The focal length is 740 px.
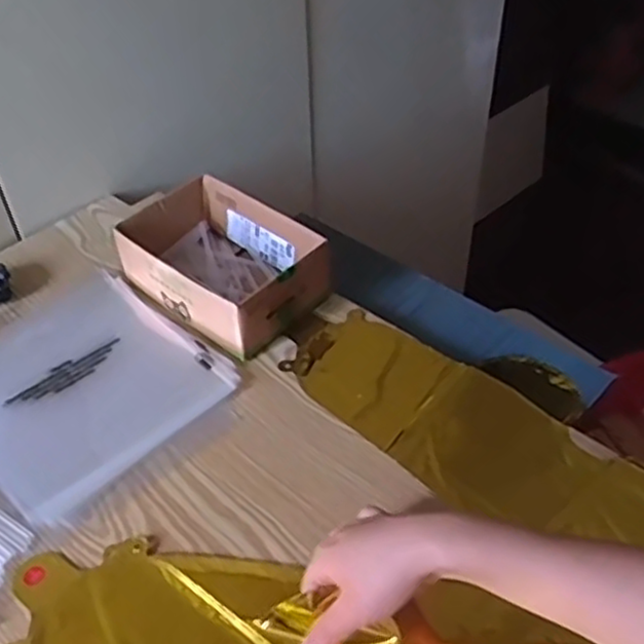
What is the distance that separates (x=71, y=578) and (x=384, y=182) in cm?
121.2

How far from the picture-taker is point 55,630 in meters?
0.501

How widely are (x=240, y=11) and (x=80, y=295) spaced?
47.8 cm

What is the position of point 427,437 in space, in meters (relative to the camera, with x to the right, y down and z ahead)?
(0.088, 0.097, 0.619)

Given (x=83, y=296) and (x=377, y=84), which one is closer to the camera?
(x=83, y=296)

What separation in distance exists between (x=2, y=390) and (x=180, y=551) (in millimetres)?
244

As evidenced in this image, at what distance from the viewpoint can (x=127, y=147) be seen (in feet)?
3.504

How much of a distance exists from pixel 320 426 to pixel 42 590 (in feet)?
0.828

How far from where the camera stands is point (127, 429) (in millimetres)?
634

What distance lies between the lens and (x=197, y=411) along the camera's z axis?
2.111 feet

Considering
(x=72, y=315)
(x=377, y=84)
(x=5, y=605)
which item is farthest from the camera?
(x=377, y=84)

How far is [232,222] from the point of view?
0.792 metres

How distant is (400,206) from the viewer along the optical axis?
163.6 cm

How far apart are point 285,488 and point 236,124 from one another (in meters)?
0.684

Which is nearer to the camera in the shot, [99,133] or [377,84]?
[99,133]

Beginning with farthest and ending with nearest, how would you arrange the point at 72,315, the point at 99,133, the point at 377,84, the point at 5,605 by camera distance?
1. the point at 377,84
2. the point at 99,133
3. the point at 72,315
4. the point at 5,605

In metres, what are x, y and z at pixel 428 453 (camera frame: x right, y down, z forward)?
(0.087, 0.108, 0.605)

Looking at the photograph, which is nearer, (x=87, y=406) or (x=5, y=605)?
(x=5, y=605)

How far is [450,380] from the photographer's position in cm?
67.4

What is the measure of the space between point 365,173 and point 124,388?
101.4 centimetres

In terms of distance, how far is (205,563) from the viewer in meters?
0.539

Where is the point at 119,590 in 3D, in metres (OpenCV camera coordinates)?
(-0.145, 0.192, 0.519)

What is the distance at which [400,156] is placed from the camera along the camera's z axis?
1.560 m
